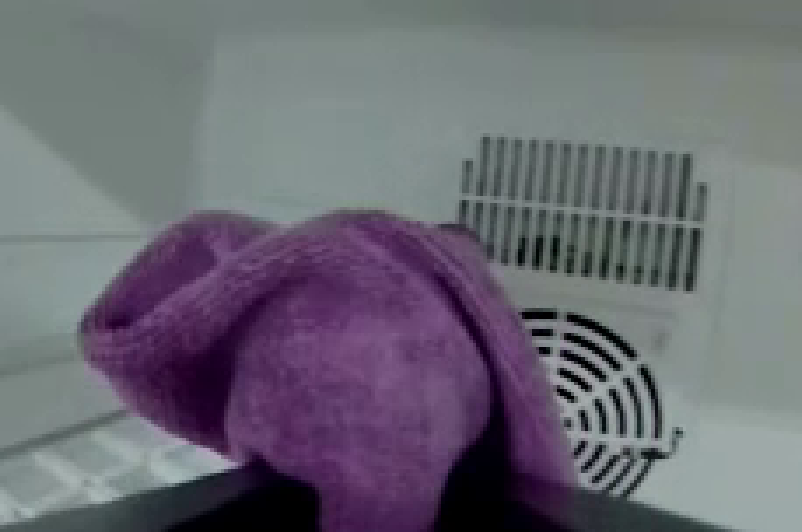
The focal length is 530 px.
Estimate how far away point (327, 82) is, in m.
0.21
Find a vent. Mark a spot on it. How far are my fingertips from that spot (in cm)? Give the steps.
Where the fingertips would meet: at (334, 458), depth ~ 10.7 cm
Vent: at (548, 204), depth ~ 18.0 cm
Forward = object depth - fingertip depth = 18.0 - 10.7 = 7.3 cm
Right of the fingertips ~ 7.0 cm
Down from the fingertips ~ -5.5 cm
Total distance = sqrt(forward**2 + right**2 + down**2) = sqrt(7.3**2 + 7.0**2 + (-5.5)**2) = 11.5 cm
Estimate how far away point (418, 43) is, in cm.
19.1
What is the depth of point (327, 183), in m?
0.21
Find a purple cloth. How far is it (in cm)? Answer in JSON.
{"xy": [351, 355], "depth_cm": 8.7}
